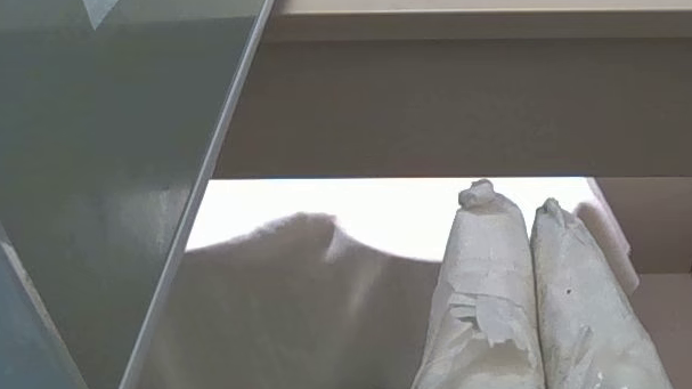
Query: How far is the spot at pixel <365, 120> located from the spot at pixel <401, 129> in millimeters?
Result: 21
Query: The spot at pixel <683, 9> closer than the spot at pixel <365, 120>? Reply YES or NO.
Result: YES
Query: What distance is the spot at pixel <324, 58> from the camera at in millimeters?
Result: 397
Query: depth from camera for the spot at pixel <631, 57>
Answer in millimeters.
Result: 372
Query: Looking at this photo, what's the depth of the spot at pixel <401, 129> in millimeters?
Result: 418
